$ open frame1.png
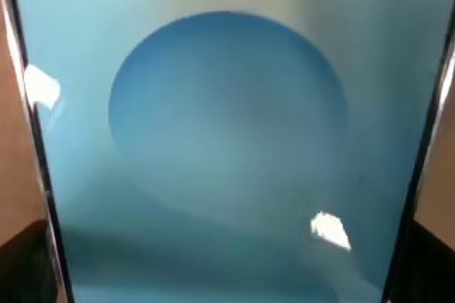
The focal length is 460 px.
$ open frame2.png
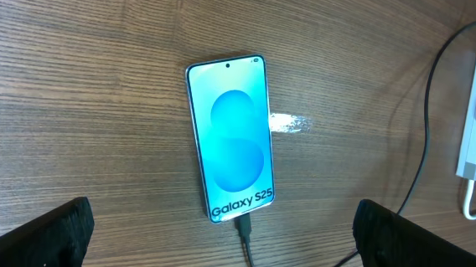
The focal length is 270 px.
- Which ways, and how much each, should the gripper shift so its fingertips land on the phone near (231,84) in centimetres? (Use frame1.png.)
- It's 0.1 centimeters to the right, 4.1 centimeters up and 0.7 centimeters back.
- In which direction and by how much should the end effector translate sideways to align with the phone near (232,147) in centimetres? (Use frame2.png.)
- Estimate: 0.4 centimeters to the right.
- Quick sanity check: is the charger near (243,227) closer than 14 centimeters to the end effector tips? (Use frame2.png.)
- No.
